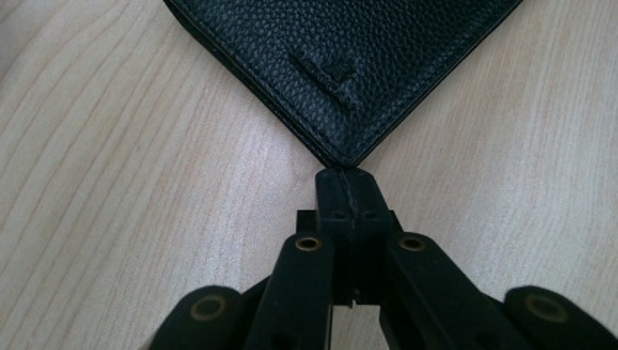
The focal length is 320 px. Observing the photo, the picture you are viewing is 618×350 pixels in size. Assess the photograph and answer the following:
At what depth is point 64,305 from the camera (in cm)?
10.5

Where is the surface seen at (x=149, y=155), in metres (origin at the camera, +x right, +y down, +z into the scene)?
(-0.058, -0.007, 0.115)

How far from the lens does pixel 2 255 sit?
0.107 m

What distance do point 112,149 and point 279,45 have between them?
71 millimetres

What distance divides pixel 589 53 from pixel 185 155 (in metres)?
0.162

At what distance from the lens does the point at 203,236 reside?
11.0cm

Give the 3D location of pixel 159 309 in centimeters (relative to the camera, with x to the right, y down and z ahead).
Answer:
(-5.0, 4.5, 10.5)

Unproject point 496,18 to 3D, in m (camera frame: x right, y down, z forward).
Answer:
(0.069, -0.058, 0.116)

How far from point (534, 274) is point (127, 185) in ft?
0.483

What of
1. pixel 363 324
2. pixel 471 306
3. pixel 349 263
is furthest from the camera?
pixel 363 324

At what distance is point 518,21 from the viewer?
127 millimetres

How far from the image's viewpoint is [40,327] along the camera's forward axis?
0.104 meters

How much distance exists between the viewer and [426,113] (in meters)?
0.120

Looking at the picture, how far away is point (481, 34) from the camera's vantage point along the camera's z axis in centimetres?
11.4

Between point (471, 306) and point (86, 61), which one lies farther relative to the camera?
point (86, 61)

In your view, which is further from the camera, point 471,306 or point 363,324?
point 363,324

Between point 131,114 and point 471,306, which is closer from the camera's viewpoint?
point 471,306

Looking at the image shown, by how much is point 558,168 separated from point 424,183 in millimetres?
51

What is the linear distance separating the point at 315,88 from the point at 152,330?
97 mm

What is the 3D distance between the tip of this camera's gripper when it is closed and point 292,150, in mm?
23

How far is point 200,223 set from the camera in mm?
111

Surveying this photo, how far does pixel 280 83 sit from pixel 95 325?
101 mm

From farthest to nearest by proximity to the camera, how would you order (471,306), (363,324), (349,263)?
(363,324)
(349,263)
(471,306)

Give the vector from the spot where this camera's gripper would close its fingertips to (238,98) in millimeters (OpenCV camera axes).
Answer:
(-37, -37, 6)

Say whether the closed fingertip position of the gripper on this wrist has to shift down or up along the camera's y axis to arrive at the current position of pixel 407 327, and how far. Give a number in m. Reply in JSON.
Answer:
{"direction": "down", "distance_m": 0.026}

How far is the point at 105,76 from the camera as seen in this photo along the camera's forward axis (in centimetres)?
12.0

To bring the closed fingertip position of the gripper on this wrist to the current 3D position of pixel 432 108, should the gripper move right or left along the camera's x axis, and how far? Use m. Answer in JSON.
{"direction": "right", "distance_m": 0.037}
